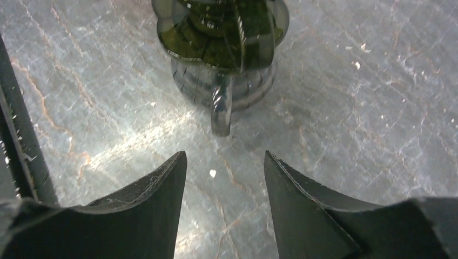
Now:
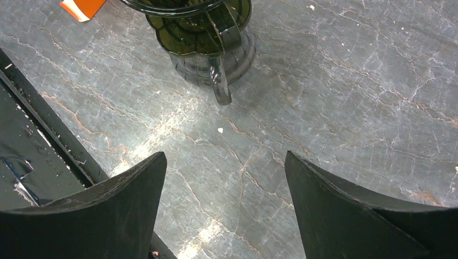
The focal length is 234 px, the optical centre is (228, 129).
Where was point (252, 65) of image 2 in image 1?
[272, 106]
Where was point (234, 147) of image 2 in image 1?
[222, 199]
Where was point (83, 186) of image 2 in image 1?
[17, 190]
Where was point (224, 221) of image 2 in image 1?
out of view
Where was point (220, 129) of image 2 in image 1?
[213, 172]
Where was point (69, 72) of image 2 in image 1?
[56, 46]
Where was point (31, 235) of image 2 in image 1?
on the gripper
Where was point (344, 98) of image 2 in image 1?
[370, 180]
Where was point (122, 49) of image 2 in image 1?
[128, 41]
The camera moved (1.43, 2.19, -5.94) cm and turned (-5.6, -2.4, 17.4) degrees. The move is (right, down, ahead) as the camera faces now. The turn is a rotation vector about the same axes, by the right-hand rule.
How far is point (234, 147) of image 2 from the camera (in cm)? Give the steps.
Match in image 1: (222, 199)
Lens distortion: small
Without the rotation = (222, 199) rotated by (5.6, 2.4, -17.4) degrees = (249, 172)
Shift in y = 172 - 147 = 25 px
Pixels from centre = 172 - 129 = 43 px
Depth = (focal length * move down - pixels from centre * move ahead) / shift = (234 * 2.19 - 43 * (-5.94)) / 25 = (512.46 - (-255.42)) / 25 = 767.88 / 25 = 30.7 cm
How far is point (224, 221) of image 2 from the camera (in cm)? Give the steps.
Match in image 1: out of view, so can't triangulate
Estimated depth: about 29.0 cm
